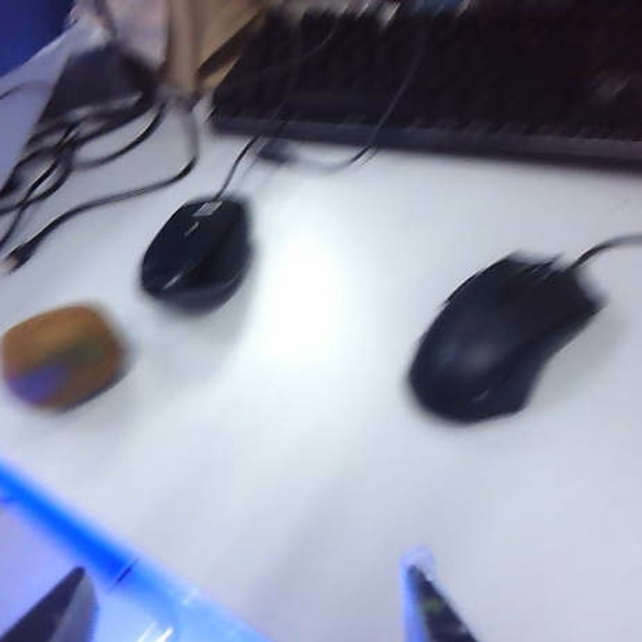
Question: Is the mouse at x=508, y=319 still farther away than 100 millimetres along the line the tool tip is pointing? True or false?
Answer: True.

Question: Give the lateral move that would center the gripper on the mouse at x=508, y=319.
Answer: Right 108 millimetres.

